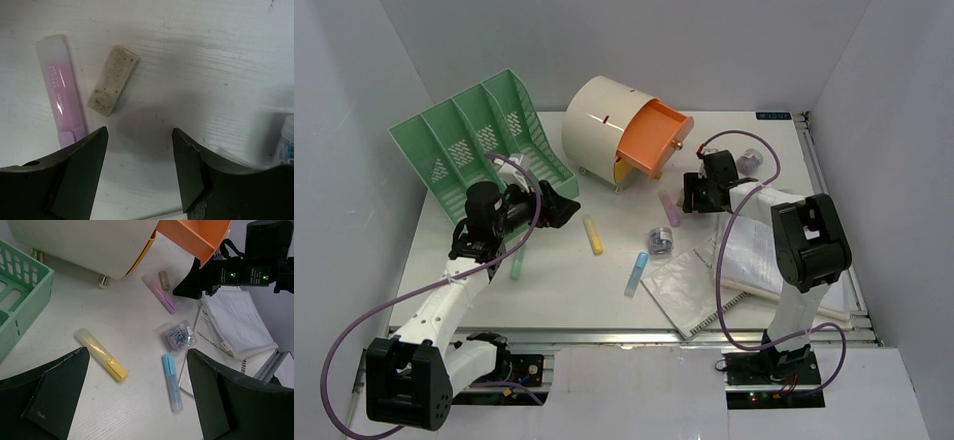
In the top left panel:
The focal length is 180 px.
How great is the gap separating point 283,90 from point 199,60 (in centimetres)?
6.3

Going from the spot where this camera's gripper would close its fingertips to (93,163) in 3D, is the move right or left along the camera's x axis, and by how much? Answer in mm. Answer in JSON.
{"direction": "left", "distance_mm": 28}

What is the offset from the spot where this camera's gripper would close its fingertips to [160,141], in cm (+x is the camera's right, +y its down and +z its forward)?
(1.8, 0.8, 0.3)

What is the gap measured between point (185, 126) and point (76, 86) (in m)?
0.097

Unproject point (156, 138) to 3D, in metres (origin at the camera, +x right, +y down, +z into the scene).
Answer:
(0.007, 0.022, 0.153)

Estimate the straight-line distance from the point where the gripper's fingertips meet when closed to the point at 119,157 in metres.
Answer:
0.034

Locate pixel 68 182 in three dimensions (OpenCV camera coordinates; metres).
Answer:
(-0.035, 0.031, 0.079)

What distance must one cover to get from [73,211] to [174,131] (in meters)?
0.088

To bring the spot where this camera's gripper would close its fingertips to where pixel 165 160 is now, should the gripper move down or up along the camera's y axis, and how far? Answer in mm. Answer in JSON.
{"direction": "down", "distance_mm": 25}

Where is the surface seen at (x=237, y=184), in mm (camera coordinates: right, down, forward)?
(24, 19, 47)

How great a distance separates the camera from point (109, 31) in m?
0.136

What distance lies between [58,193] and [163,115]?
3.75 inches

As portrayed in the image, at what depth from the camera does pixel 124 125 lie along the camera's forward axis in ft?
0.507

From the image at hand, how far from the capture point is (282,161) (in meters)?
0.126

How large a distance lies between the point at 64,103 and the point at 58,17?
0.221ft

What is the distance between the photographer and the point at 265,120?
0.135m

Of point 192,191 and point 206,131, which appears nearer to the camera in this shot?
point 192,191

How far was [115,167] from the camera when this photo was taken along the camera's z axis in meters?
0.167

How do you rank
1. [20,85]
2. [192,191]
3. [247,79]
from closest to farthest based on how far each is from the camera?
1. [192,191]
2. [247,79]
3. [20,85]

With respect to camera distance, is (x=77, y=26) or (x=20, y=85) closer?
(x=77, y=26)

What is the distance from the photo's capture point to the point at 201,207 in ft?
0.249

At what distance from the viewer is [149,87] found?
14.2 cm

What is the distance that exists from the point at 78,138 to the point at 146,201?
8.8cm

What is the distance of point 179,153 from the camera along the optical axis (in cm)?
12.3

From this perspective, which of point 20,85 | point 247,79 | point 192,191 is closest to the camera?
point 192,191

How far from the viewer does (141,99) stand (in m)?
0.146

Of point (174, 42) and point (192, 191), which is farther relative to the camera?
point (174, 42)
